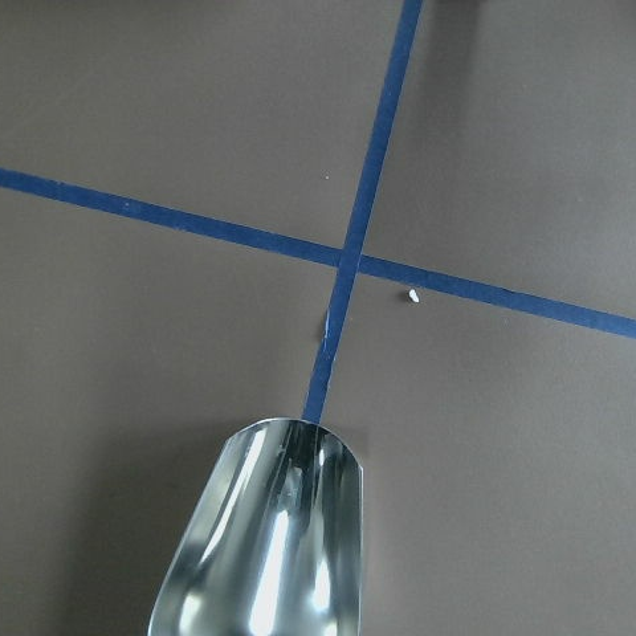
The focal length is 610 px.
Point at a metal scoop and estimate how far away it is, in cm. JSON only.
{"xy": [266, 557], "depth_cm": 30.1}
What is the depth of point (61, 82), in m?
0.33
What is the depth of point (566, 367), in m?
0.33
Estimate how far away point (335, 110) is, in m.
0.33
